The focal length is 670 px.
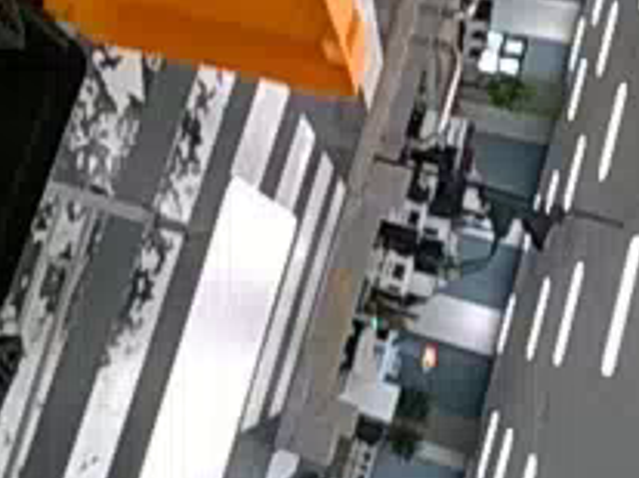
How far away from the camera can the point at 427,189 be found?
942.3cm

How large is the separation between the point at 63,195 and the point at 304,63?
118.1 centimetres

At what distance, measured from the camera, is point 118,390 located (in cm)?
272.1

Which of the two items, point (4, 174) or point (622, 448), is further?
point (622, 448)

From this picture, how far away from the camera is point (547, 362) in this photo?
30.119 ft

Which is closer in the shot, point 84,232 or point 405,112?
point 84,232

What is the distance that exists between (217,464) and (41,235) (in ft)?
2.794

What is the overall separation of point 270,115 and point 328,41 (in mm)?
3475

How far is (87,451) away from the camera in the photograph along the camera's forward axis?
8.574ft

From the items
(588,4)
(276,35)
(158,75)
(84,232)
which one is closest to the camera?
(276,35)

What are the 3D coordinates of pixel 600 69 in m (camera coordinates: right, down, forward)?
(4.358, -2.679, 10.730)

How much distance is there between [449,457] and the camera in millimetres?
13517

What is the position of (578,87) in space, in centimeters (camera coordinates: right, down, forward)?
(466.2, -277.1, 1244.0)

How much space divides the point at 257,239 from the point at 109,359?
1.411 meters

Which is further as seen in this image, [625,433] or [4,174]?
[625,433]

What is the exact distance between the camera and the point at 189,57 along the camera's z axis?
394 millimetres

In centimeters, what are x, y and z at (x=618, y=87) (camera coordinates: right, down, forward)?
(390.6, -201.0, 906.1)

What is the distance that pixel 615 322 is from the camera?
6.319 metres

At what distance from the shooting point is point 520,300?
13.153 metres

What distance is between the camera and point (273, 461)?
702.1cm

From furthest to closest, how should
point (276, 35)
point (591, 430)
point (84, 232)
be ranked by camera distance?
point (591, 430)
point (84, 232)
point (276, 35)

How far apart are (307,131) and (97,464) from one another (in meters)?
2.621

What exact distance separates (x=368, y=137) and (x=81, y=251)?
192.15 inches
